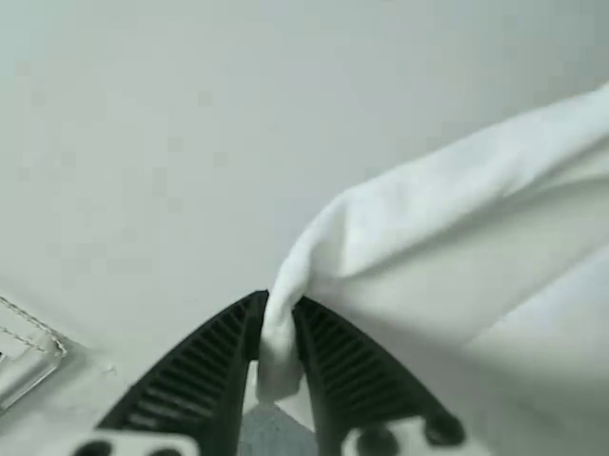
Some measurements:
Who's farther from the camera here, the surface at (245,118) or the surface at (226,342)? Format: JSON

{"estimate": "surface at (245,118)"}

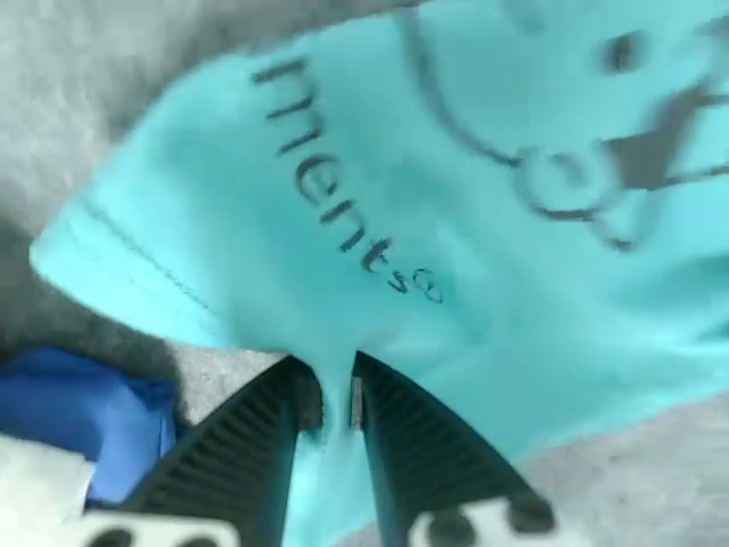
Who's farther from the camera here, the surface at (188,373) or the surface at (653,334)? Format: JSON

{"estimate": "surface at (188,373)"}

